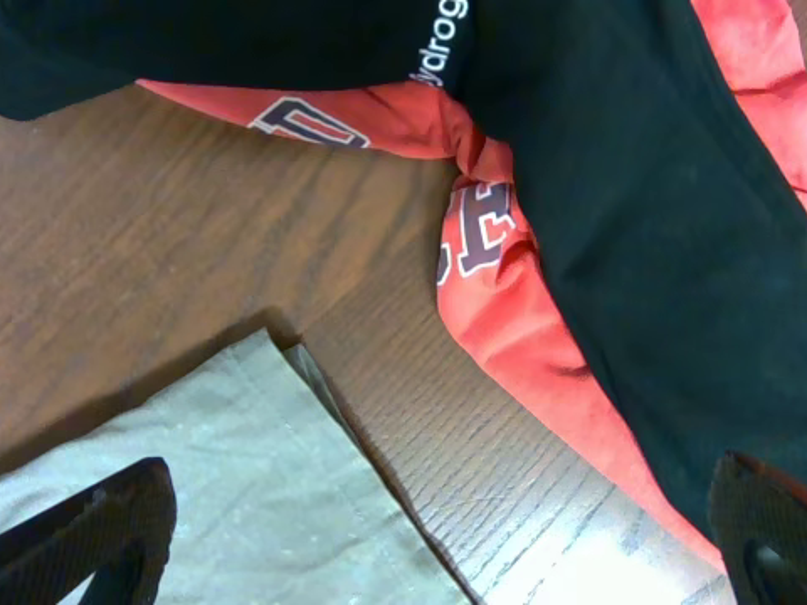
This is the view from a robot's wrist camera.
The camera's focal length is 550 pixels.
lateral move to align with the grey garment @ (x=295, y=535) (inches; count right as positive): -2.6
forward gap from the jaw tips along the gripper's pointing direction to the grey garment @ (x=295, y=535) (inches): 4.3
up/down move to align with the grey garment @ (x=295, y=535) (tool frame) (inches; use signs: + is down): +5.1
